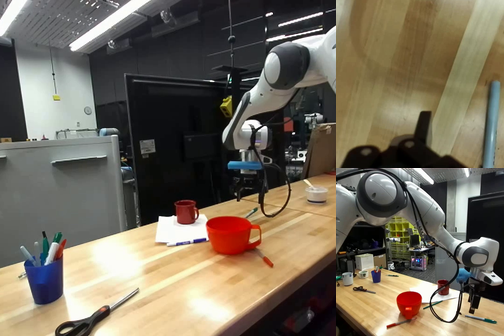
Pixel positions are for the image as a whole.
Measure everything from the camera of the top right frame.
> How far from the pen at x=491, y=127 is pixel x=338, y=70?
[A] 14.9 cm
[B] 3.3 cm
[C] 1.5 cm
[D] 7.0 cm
A
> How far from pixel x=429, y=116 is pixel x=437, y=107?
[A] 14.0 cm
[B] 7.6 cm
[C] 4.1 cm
B
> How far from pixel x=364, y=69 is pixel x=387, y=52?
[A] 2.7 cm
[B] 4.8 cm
A
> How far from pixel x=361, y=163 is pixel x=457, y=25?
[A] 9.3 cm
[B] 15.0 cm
B
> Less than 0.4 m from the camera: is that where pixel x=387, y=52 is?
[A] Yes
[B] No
A
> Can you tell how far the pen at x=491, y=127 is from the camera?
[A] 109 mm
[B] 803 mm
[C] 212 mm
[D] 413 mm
C
